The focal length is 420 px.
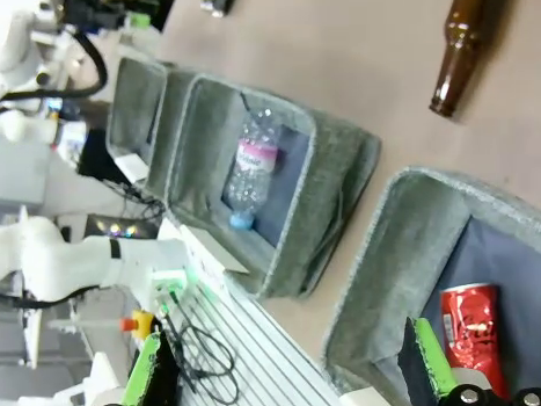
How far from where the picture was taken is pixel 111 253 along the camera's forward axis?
928 mm

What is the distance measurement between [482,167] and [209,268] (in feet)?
1.212

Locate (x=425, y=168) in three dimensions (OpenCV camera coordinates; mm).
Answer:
(121, -28, 316)

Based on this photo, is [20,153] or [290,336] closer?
[290,336]

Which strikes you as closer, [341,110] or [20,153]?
[341,110]

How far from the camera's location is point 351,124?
49.4 centimetres

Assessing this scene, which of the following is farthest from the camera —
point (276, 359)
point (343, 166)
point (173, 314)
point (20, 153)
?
point (20, 153)

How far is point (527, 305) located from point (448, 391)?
0.950 ft

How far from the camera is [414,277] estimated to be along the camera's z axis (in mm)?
401

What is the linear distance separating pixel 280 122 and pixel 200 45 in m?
0.347

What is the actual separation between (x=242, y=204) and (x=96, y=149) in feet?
5.004

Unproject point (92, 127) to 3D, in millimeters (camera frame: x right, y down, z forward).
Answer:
(-855, -375, 1897)

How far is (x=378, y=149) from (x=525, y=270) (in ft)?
0.709

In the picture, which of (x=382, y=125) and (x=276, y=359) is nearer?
(x=382, y=125)

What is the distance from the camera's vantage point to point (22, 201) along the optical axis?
547.3cm

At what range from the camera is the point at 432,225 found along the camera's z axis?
1.270ft

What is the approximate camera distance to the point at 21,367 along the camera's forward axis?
11.062 feet

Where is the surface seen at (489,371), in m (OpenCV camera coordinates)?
(0.182, 0.137, 0.298)

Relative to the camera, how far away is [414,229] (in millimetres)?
387

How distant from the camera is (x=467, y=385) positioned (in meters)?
0.096

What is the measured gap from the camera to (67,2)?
61.2 centimetres

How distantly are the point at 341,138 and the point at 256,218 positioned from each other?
0.721ft

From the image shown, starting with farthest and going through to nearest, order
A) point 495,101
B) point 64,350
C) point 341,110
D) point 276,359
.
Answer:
1. point 64,350
2. point 276,359
3. point 341,110
4. point 495,101
